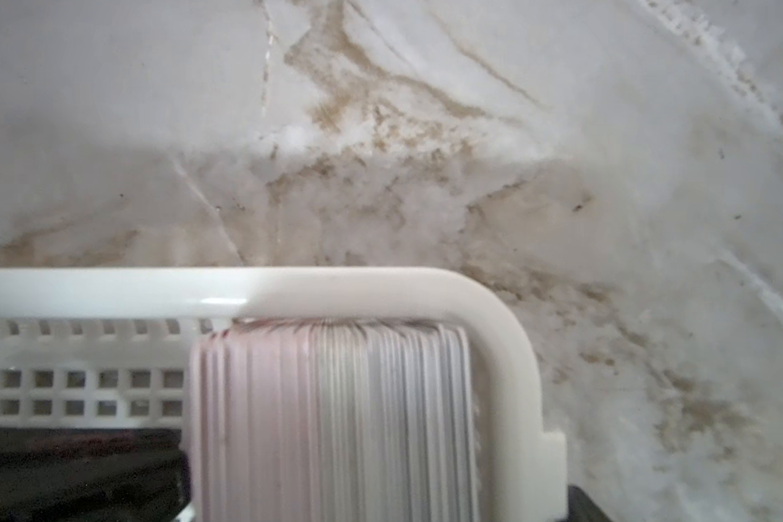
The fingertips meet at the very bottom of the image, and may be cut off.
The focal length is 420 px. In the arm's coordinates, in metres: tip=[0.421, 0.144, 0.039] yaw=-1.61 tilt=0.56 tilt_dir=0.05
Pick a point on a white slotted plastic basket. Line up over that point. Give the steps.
White slotted plastic basket: pixel (52, 379)
Where the gripper would land: (403, 513)
Offset right in the picture ≈ -0.097 m
Offset up in the picture ≈ 0.024 m
Picture right, in the arm's axes = (cos(yaw), sin(yaw)) = (cos(-1.61), sin(-1.61)) = (-0.039, -0.999)
Picture up, in the arm's axes = (-sin(yaw), cos(yaw)) = (0.999, -0.039)
Move = offset right × picture right + offset up × picture up = -0.097 × (-0.039, -0.999) + 0.024 × (0.999, -0.039) = (0.028, 0.096) m
Goal = tip + move = (0.421, 0.144) + (0.028, 0.096) = (0.449, 0.240) m
Length of the move = √(0.028² + 0.096²) = 0.100 m
Lined up before moving (within 0.02 m)? 0.100 ≥ 0.02, so no
